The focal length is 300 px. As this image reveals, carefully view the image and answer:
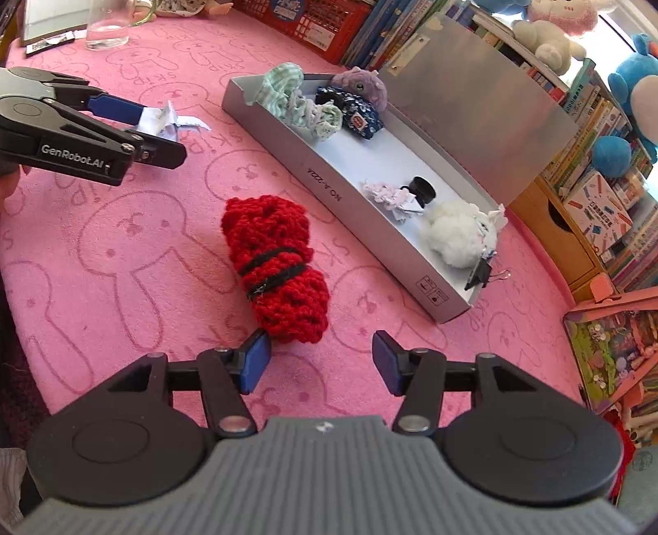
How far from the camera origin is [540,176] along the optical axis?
421 mm

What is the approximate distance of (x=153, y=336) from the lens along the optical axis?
0.14m

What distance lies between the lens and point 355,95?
349 mm

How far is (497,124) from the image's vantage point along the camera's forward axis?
15.71 inches

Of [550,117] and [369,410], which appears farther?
[550,117]

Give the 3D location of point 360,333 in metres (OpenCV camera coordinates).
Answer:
(0.023, 0.048, 0.202)

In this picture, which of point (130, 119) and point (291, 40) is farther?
point (291, 40)

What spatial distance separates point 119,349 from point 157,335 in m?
0.02

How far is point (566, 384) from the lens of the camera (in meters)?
0.29

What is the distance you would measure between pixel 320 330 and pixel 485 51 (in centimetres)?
51.4

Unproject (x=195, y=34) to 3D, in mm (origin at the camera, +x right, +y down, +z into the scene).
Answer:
(-212, -370, 363)

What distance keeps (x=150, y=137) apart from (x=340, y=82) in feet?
0.94

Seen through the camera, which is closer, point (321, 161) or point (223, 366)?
point (223, 366)

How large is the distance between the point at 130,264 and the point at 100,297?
2.8 cm

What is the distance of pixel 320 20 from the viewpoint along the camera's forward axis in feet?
1.53

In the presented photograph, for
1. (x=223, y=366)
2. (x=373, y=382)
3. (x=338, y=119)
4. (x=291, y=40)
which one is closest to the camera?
(x=223, y=366)

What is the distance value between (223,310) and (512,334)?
0.29 meters

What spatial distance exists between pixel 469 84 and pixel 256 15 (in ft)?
1.65

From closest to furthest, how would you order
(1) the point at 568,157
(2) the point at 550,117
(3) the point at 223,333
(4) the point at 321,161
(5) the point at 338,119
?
(3) the point at 223,333, (4) the point at 321,161, (5) the point at 338,119, (2) the point at 550,117, (1) the point at 568,157

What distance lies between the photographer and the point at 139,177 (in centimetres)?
18.9

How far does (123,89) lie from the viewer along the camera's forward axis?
0.23 meters

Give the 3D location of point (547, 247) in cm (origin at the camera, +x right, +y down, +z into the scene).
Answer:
(38.4, -2.6, 43.0)

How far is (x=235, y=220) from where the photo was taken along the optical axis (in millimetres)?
161
